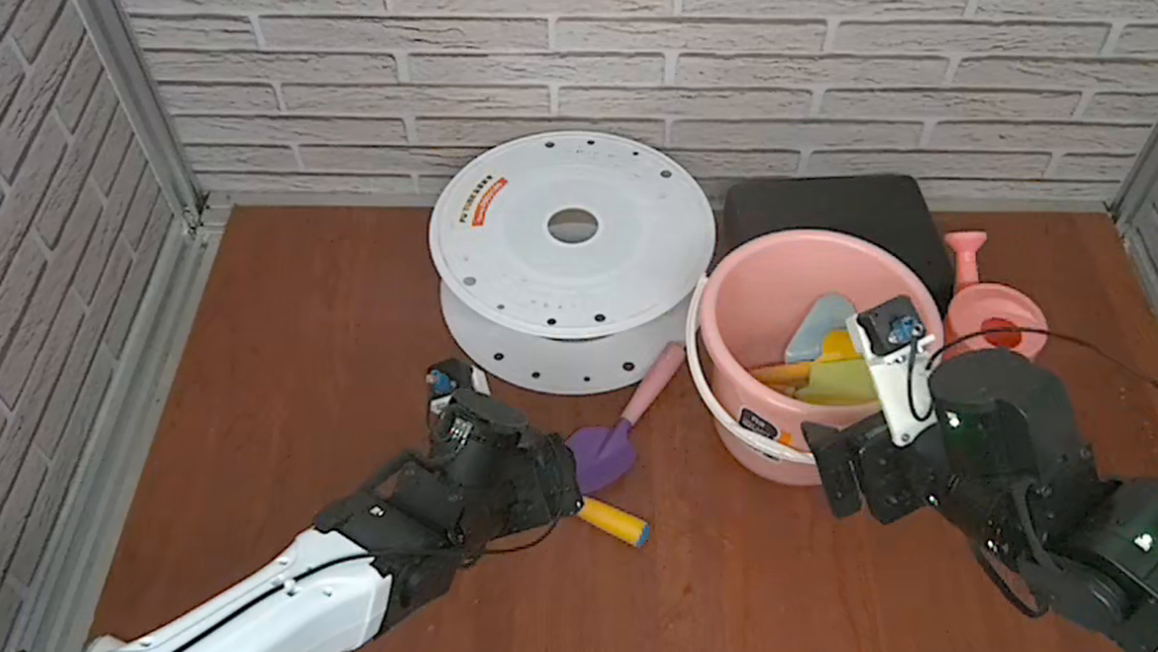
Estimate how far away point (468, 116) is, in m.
1.17
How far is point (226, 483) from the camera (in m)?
0.99
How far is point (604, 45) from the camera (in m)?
1.09
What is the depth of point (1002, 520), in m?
0.56
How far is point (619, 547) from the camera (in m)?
0.94
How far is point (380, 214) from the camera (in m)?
1.24
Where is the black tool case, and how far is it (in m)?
(901, 196), 1.177 m
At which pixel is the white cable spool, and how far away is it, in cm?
(564, 264), 104.6 cm
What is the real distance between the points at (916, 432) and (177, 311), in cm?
86.9
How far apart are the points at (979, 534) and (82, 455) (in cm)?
90.8
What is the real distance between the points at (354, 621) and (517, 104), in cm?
71.3
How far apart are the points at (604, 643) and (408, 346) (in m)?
0.39
